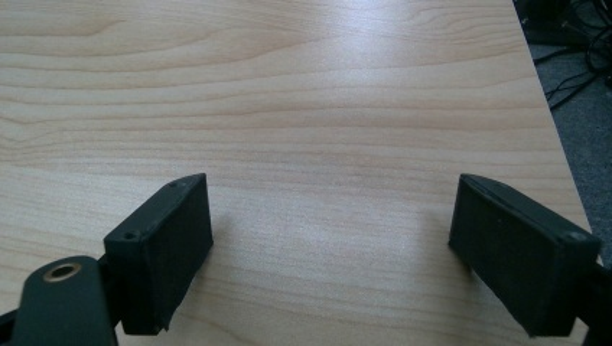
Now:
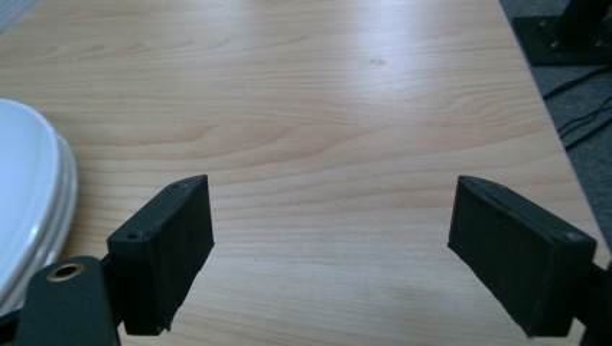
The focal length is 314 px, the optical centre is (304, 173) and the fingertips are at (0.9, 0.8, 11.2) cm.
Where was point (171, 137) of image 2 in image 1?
[58, 30]
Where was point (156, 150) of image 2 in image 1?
[35, 44]
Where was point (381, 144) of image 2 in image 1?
[327, 55]
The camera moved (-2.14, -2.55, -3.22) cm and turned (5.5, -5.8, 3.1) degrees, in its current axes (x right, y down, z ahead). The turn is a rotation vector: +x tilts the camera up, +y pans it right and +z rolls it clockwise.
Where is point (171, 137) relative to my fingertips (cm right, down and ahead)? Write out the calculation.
Match in image 1: (58, 30)
Lens distortion: small
Corrected for the turn = (58, 30) rotated by (-5.5, 5.8, -3.1) degrees = (107, 84)
Shift in x = 107 − 171 = -64 px
Pixels from centre = 107 − 304 = -197 px
Depth = (focal length × move right − pixels from centre × move ahead) / shift = (314 × (-2.14) − (-197) × (-3.22)) / (-64) = (-671.96 − 634.34) / (-64) = -1306.3 / (-64) = 20.4 cm
Right of the camera = (x − centre x) × depth / focal length = (171 − 304) × 20.4 / 314 = -8.6 cm
Down from the camera = (y − centre y) × depth / focal length = (137 − 173) × 20.4 / 314 = -2.3 cm
From the fingertips = (right, down, depth) − fingertips = (-8.6, -2.3, 20.4) − (0.9, 0.8, 11.2) = (-9.5, -3.1, 9.2) cm
Is that point where the fingertips would close? no
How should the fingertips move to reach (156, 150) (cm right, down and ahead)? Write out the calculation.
Match in image 1: (35, 44)
Lens distortion: small
Corrected for the turn = (35, 44) rotated by (-5.5, 5.8, -3.1) degrees = (88, 98)
Shift in x = 88 − 156 = -68 px
Pixels from centre = 88 − 304 = -216 px
Depth = (focal length × move right − pixels from centre × move ahead) / shift = (314 × (-2.14) − (-216) × (-3.22)) / (-68) = (-671.96 − 695.52) / (-68) = -1367.48 / (-68) = 20.1 cm
Right of the camera = (x − centre x) × depth / focal length = (156 − 304) × 20.1 / 314 = -9.5 cm
Down from the camera = (y − centre y) × depth / focal length = (150 − 173) × 20.1 / 314 = -1.5 cm
From the fingertips = (right, down, depth) − fingertips = (-9.5, -1.5, 20.1) − (0.9, 0.8, 11.2) = (-10.4, -2.3, 8.9) cm
Is that point where the fingertips would close? no
